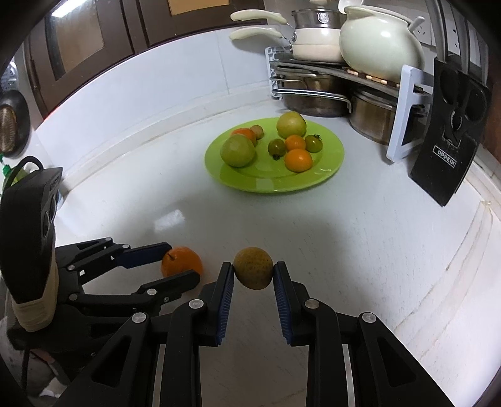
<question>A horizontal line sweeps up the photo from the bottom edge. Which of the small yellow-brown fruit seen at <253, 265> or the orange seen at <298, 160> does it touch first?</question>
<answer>The small yellow-brown fruit</answer>
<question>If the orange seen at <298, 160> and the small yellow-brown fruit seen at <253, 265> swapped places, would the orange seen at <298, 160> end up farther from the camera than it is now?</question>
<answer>No</answer>
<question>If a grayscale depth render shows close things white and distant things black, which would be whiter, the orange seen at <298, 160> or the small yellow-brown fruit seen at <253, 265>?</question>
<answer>The small yellow-brown fruit</answer>
